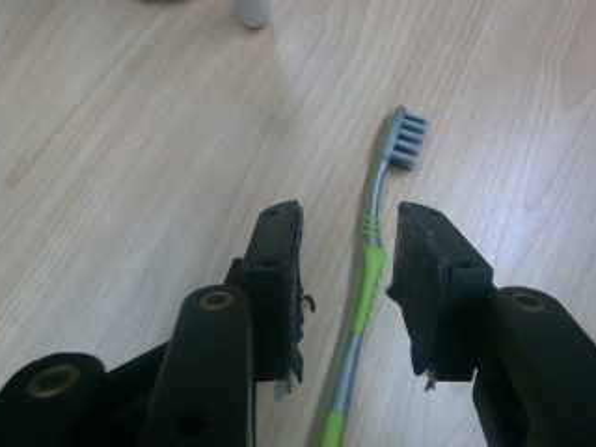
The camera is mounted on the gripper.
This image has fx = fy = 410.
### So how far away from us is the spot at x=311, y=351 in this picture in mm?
roughly 173 millimeters

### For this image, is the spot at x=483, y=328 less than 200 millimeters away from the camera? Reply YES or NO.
YES

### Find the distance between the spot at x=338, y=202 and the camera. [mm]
roughly 188 millimeters

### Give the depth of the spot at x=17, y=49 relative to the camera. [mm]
roughly 213 millimeters

